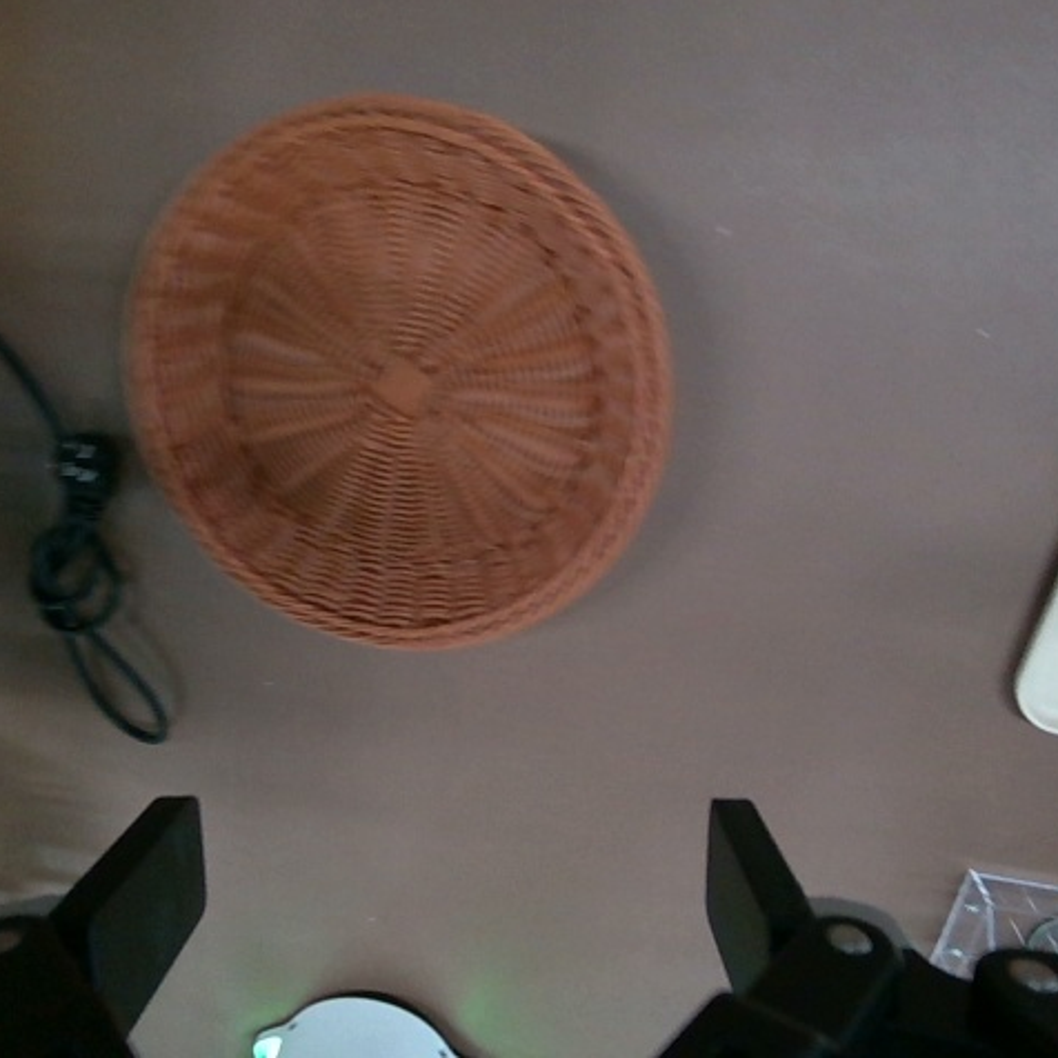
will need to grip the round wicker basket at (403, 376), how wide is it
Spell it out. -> Twenty-nine centimetres.
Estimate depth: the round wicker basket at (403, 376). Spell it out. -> Forty-nine centimetres.
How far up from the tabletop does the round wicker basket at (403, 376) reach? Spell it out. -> Six centimetres.
